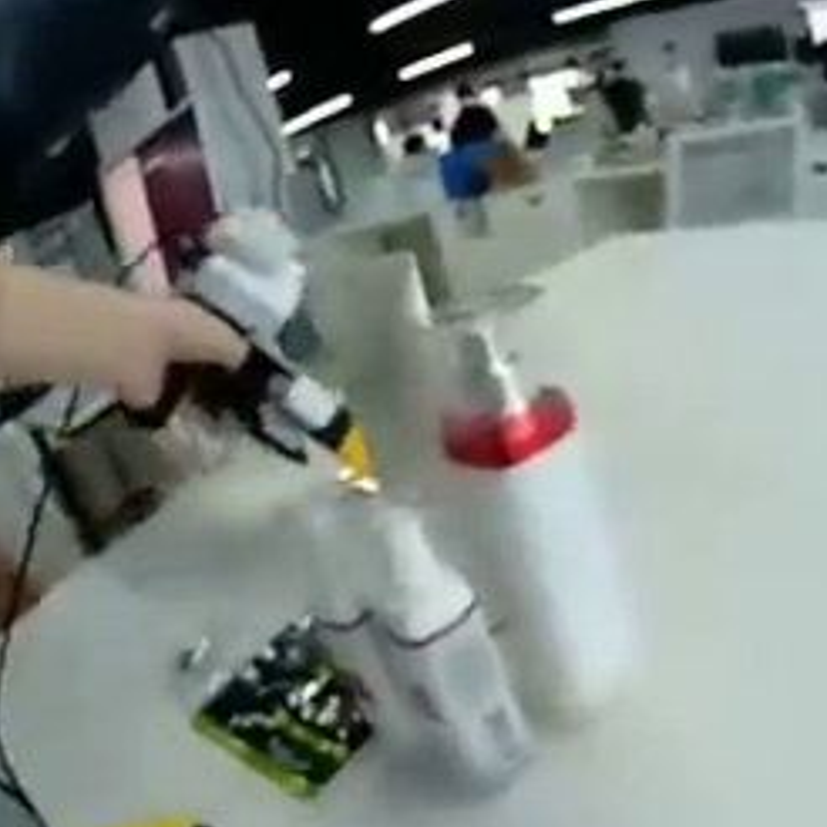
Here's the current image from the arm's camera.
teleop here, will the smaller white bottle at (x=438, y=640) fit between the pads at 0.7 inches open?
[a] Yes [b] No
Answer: [b] No
